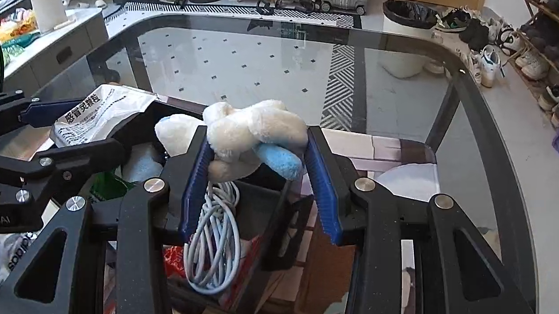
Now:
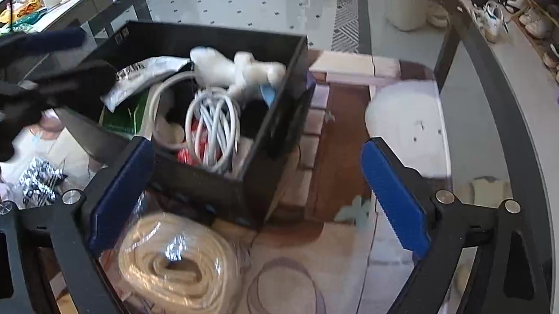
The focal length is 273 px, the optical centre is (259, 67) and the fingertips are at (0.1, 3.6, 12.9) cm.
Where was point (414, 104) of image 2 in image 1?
[412, 190]
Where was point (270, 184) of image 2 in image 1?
[261, 285]
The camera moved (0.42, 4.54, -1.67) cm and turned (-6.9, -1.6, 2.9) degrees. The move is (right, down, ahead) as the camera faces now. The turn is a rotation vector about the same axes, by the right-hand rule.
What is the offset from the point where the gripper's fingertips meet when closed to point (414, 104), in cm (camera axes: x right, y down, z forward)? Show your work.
Match in image 1: (412, 190)
Lens distortion: too large to triangulate
Depth by eye ≈ 22.1 cm
Right of the camera ≈ 14.3 cm
Down from the camera ≈ 3.4 cm
Offset = (right, down, depth) − fingertips = (14.3, 3.4, 22.1) − (0.1, 3.6, 12.9) = (14.2, -0.2, 9.2) cm
Between the fingers? no
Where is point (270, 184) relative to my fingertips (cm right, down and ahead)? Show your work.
Match in image 1: (261, 285)
Lens distortion: too large to triangulate
Depth by eye ≈ 15.5 cm
Right of the camera ≈ 0.7 cm
Down from the camera ≈ 7.1 cm
Offset = (right, down, depth) − fingertips = (0.7, 7.1, 15.5) − (0.1, 3.6, 12.9) = (0.6, 3.5, 2.6) cm
Between the fingers? no
